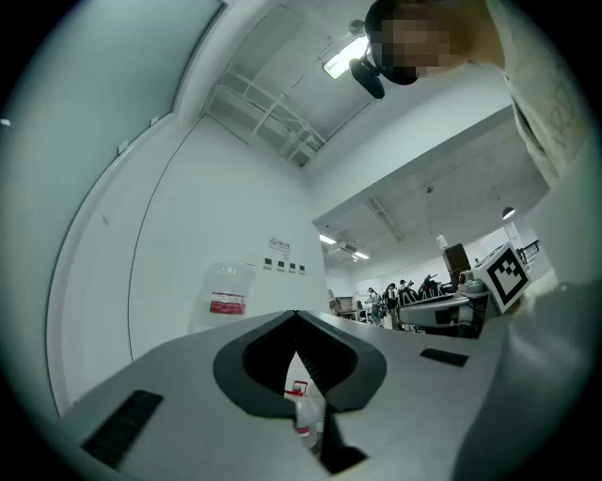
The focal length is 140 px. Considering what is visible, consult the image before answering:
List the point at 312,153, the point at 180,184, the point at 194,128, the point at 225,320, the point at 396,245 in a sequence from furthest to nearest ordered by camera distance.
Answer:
1. the point at 396,245
2. the point at 312,153
3. the point at 194,128
4. the point at 180,184
5. the point at 225,320

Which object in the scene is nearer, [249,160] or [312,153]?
[249,160]

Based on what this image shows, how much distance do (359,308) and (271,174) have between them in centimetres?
672.7

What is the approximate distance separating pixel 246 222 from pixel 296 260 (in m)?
0.626

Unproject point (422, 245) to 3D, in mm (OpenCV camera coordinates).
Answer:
(5160, 247, 4870)

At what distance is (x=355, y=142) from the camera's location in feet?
5.651

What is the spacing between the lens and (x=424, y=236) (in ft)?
15.991

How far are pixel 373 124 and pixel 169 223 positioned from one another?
2.524m

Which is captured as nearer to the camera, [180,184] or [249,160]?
[180,184]

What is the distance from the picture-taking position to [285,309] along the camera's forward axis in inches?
44.52

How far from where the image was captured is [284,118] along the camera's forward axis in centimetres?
164.0

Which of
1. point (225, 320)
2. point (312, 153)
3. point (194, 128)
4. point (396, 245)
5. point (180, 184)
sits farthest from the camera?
point (396, 245)

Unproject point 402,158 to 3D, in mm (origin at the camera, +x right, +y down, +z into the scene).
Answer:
(1050, -842, 1154)

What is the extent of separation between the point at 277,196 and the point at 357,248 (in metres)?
5.100

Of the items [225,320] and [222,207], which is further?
[222,207]

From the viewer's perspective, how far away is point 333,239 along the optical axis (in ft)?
15.499

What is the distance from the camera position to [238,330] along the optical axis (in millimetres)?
72

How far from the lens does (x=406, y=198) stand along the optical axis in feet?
11.166

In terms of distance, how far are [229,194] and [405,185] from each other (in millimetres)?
3924

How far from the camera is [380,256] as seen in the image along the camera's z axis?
20.410 feet

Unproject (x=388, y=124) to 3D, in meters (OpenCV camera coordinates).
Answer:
(1.120, -1.475, 1.333)

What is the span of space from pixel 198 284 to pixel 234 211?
0.653 metres

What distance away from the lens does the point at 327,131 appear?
209.8 cm
